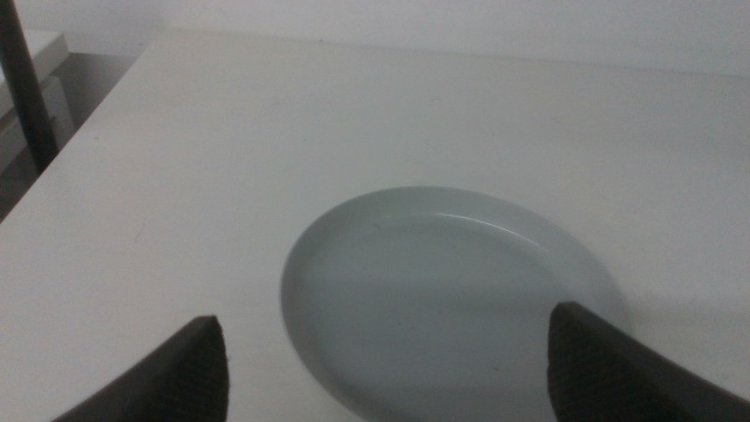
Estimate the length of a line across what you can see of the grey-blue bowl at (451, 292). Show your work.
Real span ≈ 18.2 cm
Edge pixels: (281, 304), (625, 304)
Apparent span = 625 − 281 = 344 px
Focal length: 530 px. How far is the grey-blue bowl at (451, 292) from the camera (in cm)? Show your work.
Depth = focal length × real span ÷ apparent span = 530 × 18.2 ÷ 344 = 28.0 cm
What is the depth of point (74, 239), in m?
0.315
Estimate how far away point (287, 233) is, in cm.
33.4
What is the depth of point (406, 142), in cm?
43.6
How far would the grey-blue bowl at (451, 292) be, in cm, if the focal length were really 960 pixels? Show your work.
Depth = focal length × real span ÷ apparent span = 960 × 18.2 ÷ 344 = 50.8 cm
